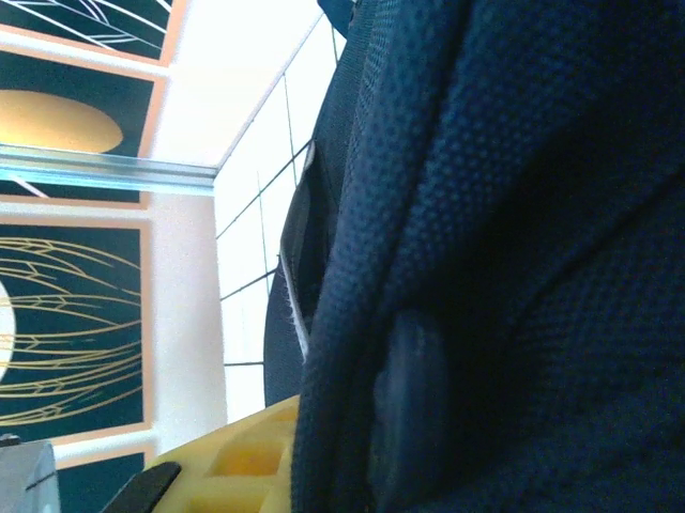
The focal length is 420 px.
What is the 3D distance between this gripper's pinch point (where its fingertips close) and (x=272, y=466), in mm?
26

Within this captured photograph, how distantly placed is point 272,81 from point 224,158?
20.6 cm

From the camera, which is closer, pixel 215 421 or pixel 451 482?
pixel 451 482

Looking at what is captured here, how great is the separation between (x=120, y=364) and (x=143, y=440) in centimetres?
11.9

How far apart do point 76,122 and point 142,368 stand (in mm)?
367

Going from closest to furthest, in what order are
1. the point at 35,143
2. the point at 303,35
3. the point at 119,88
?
the point at 303,35, the point at 119,88, the point at 35,143

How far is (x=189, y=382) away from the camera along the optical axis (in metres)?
0.67

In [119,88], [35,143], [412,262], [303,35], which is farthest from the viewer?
[35,143]

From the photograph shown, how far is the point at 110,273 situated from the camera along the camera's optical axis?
2.160 ft

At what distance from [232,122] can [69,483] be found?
1.805 ft

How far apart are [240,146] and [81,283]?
1.064 ft

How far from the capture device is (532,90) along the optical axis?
53 millimetres

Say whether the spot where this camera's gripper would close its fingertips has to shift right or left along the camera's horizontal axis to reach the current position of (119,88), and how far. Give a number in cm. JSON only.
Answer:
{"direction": "left", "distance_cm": 27.0}

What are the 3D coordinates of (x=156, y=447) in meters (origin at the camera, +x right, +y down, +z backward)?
(-0.280, 0.282, -0.633)

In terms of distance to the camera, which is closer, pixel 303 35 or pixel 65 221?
pixel 303 35

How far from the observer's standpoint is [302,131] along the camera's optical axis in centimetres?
41.1

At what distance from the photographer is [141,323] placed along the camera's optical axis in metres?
0.66

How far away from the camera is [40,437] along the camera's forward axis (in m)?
0.57

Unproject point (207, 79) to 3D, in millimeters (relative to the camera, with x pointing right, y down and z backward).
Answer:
(-160, -215, -498)

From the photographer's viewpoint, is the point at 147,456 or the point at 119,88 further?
the point at 147,456

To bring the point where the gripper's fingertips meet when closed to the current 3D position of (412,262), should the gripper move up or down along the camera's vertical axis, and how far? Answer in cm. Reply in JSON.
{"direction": "up", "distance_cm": 3.4}

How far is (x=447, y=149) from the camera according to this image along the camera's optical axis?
5.2cm

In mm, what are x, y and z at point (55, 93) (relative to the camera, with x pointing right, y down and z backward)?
(-344, -201, -502)

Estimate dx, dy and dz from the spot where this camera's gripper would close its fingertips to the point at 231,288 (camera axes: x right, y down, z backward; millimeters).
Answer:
(-162, 5, -520)

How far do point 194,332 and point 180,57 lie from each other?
41.8 centimetres

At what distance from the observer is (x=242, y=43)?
0.44 m

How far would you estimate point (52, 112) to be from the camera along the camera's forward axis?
538mm
